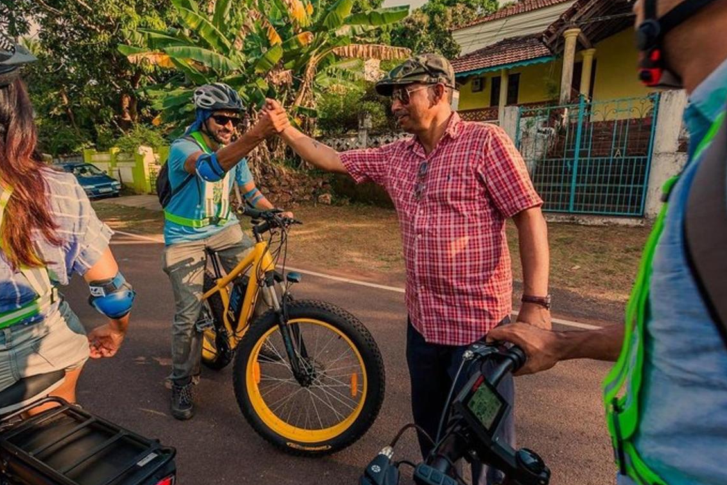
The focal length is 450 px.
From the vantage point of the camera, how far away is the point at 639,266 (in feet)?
2.43

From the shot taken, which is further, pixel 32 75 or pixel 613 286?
pixel 32 75

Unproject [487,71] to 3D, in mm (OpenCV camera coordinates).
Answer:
(4262, -5893, 15357)

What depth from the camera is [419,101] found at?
2.03 m

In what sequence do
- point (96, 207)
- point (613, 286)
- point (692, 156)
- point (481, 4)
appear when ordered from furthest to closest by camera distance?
point (481, 4)
point (96, 207)
point (613, 286)
point (692, 156)

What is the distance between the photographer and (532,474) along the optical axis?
94cm

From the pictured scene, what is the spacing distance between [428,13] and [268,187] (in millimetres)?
26317

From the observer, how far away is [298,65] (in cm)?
1089

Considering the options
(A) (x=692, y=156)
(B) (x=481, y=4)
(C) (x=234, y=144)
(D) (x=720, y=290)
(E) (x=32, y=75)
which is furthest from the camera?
(B) (x=481, y=4)

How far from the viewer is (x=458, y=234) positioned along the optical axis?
1953 millimetres

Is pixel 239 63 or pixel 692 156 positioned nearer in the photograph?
pixel 692 156

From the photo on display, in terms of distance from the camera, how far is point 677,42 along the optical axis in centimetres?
69

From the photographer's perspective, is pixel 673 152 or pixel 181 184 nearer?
pixel 181 184

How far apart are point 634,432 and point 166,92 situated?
12.4 meters

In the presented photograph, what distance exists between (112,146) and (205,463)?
78.4 ft

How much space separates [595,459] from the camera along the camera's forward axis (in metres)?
2.61

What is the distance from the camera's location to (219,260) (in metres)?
3.45

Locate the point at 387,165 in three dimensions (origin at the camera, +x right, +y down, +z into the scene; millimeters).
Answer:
(126, -404, 2336)

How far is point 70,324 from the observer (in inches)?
71.3

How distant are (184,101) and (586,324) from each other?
9294mm

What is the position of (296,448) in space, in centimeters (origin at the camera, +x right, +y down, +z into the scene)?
(-40, 122, 267)

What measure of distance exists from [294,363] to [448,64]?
1912 millimetres

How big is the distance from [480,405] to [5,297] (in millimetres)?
1555
